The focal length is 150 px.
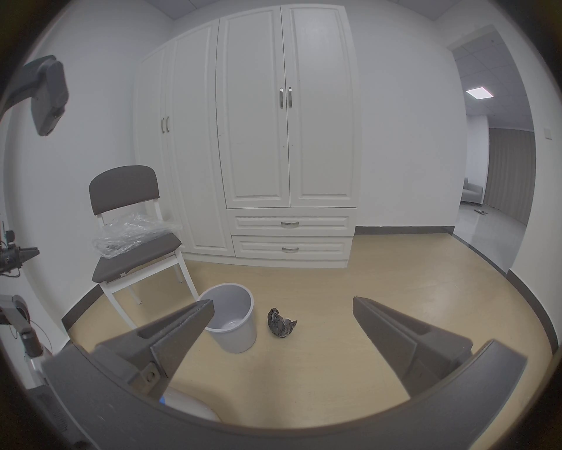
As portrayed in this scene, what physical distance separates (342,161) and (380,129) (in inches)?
32.71

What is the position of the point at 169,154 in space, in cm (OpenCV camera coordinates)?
(-75.3, -47.5, 81.9)

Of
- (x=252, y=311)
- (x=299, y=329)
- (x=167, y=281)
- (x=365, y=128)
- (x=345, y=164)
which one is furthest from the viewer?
(x=365, y=128)

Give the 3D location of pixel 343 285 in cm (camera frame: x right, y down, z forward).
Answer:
(38.8, 37.3, 86.2)

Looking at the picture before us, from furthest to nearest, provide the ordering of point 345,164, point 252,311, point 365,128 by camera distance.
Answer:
point 365,128 > point 345,164 > point 252,311

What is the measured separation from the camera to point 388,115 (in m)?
1.003

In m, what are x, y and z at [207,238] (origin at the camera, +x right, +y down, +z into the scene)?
(-0.536, 0.092, 1.038)

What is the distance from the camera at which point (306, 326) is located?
0.635 metres

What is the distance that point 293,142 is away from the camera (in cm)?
73.8

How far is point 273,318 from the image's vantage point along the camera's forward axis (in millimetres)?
540

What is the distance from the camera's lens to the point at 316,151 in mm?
742

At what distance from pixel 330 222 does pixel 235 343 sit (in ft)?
2.514

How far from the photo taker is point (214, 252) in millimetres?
1086

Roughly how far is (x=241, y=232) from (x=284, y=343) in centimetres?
68.4

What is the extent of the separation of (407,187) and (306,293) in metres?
1.412

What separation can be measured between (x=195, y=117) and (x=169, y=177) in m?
0.449

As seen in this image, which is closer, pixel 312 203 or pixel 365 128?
pixel 312 203

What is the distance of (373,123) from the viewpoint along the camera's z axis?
1.064 meters

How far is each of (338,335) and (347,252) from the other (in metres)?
0.527

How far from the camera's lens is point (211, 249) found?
1078 millimetres

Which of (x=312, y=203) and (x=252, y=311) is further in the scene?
(x=312, y=203)

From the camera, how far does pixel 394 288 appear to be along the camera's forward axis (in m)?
0.774

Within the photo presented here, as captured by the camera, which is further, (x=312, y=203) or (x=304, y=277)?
(x=304, y=277)
